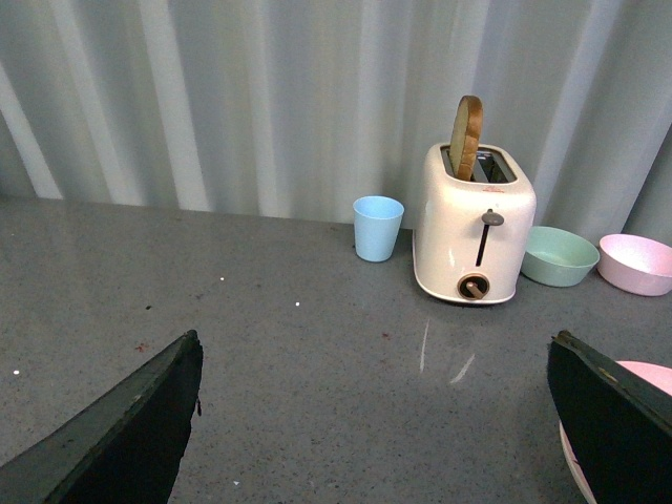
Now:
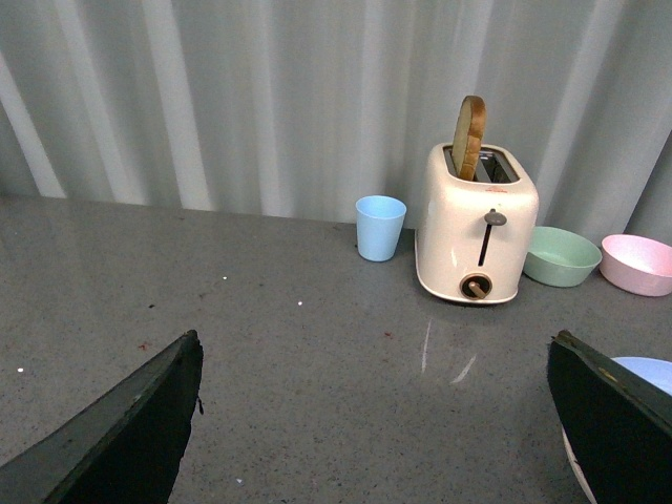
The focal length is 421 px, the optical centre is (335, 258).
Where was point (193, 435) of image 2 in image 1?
[191, 436]
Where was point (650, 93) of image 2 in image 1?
[647, 93]
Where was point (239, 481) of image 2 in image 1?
[236, 483]
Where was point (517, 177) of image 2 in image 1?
[514, 177]
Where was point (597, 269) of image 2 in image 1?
[595, 269]
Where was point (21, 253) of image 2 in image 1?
[18, 255]
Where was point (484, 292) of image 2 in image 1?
[482, 292]
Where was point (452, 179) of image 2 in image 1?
[449, 179]
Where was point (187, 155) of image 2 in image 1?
[184, 156]
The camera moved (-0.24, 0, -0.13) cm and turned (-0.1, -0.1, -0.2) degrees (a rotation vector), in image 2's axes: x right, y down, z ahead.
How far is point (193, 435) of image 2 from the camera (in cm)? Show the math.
Same point in image 1: (191, 436)
Lens distortion: small
With the camera's turn undone = (191, 436) rotated by (0.1, 0.1, 0.2) degrees = (191, 435)
Shift in x = 191 - 193 = -2 px, too small to triangulate
Depth ≈ 38.8 cm
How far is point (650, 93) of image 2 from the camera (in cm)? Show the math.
Same point in image 1: (647, 93)
Lens distortion: small
With the camera's turn undone = (647, 93) rotated by (0.1, 0.1, 0.2) degrees = (649, 93)
Shift in x = 649 - 650 = -1 px, too small to triangulate
Depth ≈ 58.4 cm
